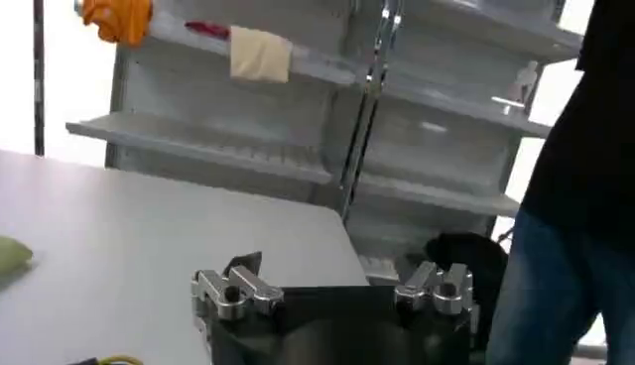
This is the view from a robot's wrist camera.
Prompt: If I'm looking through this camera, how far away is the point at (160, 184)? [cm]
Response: It's 59.7 centimeters away.

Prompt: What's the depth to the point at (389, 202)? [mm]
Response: Maybe 1601 millimeters.

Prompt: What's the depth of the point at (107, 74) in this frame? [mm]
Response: The point at (107, 74) sits about 1568 millimeters away.

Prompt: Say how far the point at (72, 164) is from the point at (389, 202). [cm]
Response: I get 128.3 centimeters.

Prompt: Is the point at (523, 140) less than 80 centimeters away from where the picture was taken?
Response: No

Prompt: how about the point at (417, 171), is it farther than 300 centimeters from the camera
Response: No

